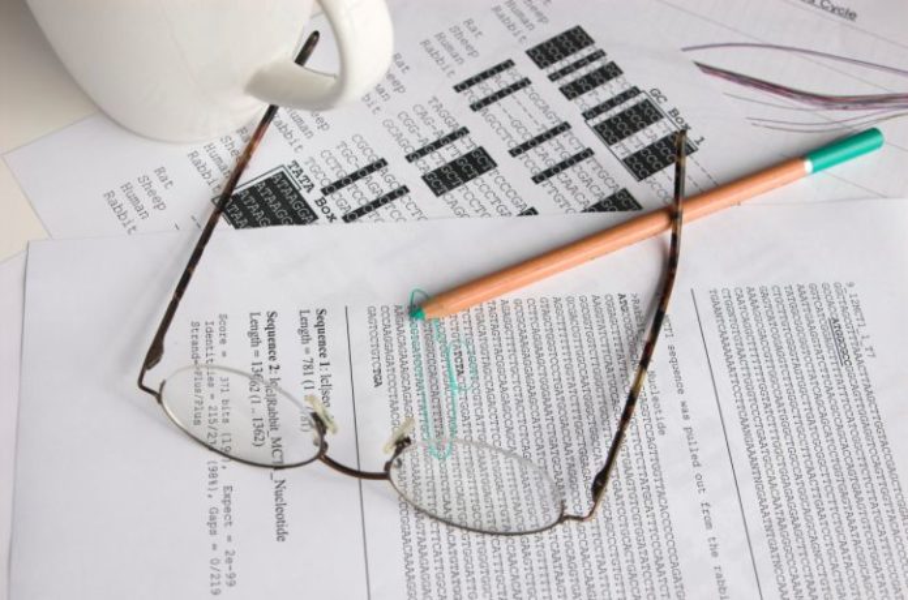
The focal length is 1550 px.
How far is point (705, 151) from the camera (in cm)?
50.3
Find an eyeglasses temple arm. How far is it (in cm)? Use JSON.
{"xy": [651, 334], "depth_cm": 46.7}
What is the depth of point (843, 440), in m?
0.462
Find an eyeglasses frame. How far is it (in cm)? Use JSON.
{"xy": [405, 442], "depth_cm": 44.7}
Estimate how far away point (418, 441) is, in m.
0.450
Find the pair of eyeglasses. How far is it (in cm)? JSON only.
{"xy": [412, 463], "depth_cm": 44.4}
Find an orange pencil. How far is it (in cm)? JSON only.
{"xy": [646, 226], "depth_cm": 48.1}
